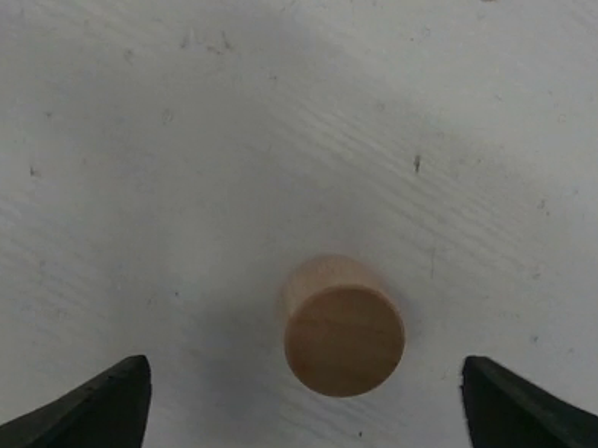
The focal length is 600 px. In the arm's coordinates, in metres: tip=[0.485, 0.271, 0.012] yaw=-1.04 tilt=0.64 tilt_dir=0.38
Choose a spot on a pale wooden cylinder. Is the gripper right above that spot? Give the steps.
Pale wooden cylinder: at (342, 320)
Going straight down, the gripper lands at: (310, 355)
Error right in the image ≈ 0.007 m
Error up in the image ≈ 0.011 m
Image right, in the arm's axes = (cos(yaw), sin(yaw)) = (cos(-1.04), sin(-1.04)) = (0.506, -0.862)
Image up, in the arm's axes = (-sin(yaw), cos(yaw)) = (0.862, 0.506)
Move = error right * image right + error up * image up = 0.007 * (0.506, -0.862) + 0.011 * (0.862, 0.506) = (0.013, 0.000) m
Target = tip + move = (0.485, 0.271) + (0.013, 0.000) = (0.498, 0.271) m
Length of the move = sqrt(0.013^2 + 0.000^2) = 0.013 m
Lined up (within 0.02 m)? 0.013 < 0.02, so yes
